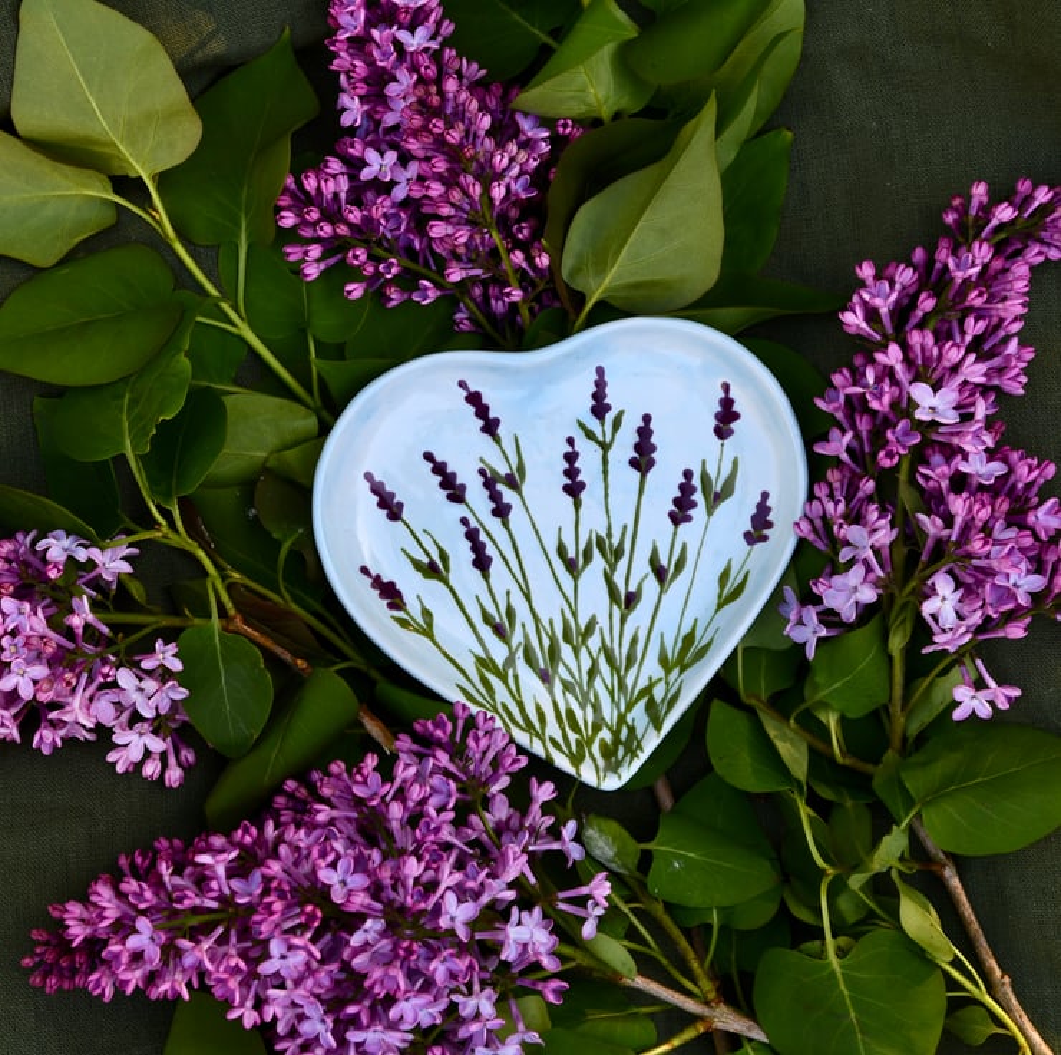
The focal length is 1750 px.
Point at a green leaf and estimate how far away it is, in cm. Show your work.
Position in the image: (653, 230)
Edge pixels: (588, 306), (714, 103)
Size in the image = sqrt((714 - 588)^2 + (306 - 103)^2) = 239 px
True size: about 5.9 cm
Depth = focal length * true size / size in the image = 1750 * 5.9 / 239 = 43.2 cm
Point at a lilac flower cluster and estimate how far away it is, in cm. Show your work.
Position in the image: (350, 906)
Edge pixels: (23, 962), (600, 876)
Size in the image = sqrt((600 - 23)^2 + (962 - 876)^2) = 583 px
True size: about 13.5 cm
Depth = focal length * true size / size in the image = 1750 * 13.5 / 583 = 40.5 cm
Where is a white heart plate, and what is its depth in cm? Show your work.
Position in the image: (558, 542)
Edge pixels: (326, 568), (803, 490)
Size in the image = sqrt((803 - 326)^2 + (568 - 490)^2) = 483 px
True size: about 12.6 cm
Depth = focal length * true size / size in the image = 1750 * 12.6 / 483 = 45.7 cm
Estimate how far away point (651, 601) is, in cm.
45.8
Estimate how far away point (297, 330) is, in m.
0.462
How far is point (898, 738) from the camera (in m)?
0.446
